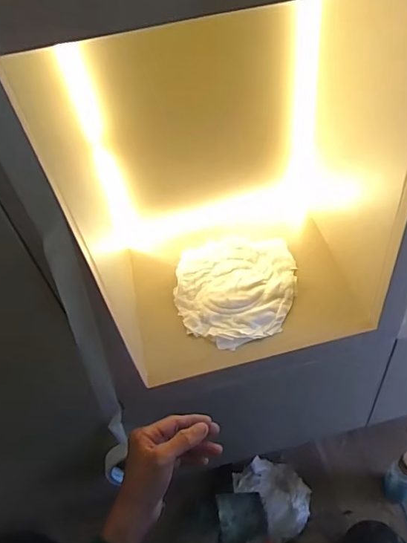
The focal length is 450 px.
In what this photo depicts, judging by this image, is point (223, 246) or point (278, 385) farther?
point (278, 385)

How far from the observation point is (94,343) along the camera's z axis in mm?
498

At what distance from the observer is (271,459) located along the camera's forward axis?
0.99 meters

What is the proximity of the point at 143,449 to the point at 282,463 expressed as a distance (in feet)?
2.01

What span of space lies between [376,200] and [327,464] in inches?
24.20

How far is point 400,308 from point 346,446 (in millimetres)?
390

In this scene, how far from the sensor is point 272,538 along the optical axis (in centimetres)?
87.3

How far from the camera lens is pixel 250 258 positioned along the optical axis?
2.259 ft

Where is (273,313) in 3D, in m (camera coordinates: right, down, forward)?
(0.100, 0.060, 0.628)

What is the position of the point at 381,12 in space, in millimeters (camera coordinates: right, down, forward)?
(216, -313, 541)

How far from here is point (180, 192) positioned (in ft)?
2.77

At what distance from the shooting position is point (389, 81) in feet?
1.93

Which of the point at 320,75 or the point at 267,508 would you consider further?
the point at 267,508

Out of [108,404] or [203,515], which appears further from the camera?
[203,515]

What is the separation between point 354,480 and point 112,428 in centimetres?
57.8

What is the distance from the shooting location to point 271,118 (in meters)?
0.83

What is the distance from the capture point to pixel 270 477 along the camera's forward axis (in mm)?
944

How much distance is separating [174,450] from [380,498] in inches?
25.26

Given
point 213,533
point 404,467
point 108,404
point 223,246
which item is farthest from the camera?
point 213,533

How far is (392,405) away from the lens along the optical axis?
2.671ft

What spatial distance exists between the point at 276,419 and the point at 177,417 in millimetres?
410

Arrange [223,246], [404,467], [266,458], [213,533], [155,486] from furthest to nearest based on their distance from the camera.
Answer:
[266,458], [213,533], [404,467], [223,246], [155,486]

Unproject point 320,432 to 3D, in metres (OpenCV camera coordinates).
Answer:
(0.241, 0.333, 0.891)
